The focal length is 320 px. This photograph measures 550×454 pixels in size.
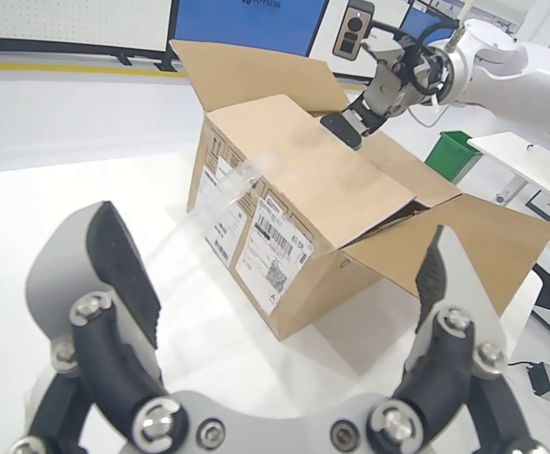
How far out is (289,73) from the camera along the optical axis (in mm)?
497

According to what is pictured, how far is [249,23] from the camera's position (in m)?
2.553

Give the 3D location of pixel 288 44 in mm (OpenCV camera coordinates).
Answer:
(127, -1753, 2934)

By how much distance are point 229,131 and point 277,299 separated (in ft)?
0.645

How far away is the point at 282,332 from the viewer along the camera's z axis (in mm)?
372

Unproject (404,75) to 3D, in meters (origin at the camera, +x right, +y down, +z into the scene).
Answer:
(0.136, -0.159, 0.321)

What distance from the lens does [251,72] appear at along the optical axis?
1.463 ft

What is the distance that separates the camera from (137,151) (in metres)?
1.593

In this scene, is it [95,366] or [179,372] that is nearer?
[95,366]

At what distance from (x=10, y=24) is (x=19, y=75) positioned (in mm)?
309

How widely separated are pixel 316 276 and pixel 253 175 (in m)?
0.122

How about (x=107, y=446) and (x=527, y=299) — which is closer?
(x=107, y=446)

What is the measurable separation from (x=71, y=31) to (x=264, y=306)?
93.50 inches

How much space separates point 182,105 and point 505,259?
7.060ft

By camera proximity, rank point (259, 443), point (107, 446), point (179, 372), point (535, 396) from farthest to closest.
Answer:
1. point (535, 396)
2. point (179, 372)
3. point (107, 446)
4. point (259, 443)

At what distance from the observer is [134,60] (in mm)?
2291

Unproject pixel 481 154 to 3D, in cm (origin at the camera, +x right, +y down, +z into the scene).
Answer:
(124.9, -43.8, 185.9)

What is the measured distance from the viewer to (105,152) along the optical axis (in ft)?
4.936

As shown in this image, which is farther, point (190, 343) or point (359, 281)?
point (359, 281)

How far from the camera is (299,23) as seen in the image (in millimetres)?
2842

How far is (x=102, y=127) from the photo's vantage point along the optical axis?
1.633 metres

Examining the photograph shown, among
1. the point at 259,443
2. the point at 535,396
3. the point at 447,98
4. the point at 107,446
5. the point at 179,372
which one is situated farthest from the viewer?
the point at 535,396

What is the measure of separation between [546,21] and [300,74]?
740.5cm
